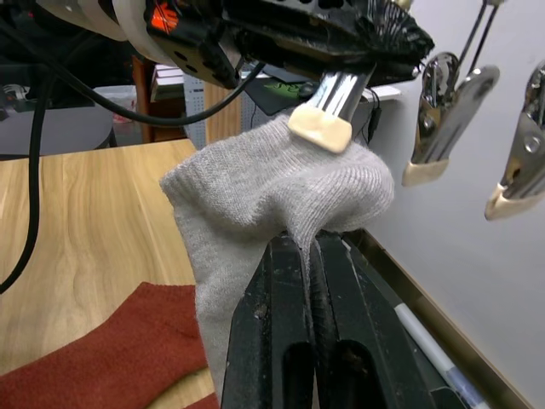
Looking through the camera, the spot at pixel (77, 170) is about 0.431 metres away.
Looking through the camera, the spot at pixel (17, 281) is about 0.284 metres away.
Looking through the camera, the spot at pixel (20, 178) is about 0.406 metres away.
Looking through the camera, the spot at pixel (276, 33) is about 0.112 metres away.
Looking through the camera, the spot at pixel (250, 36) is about 0.123 metres away.
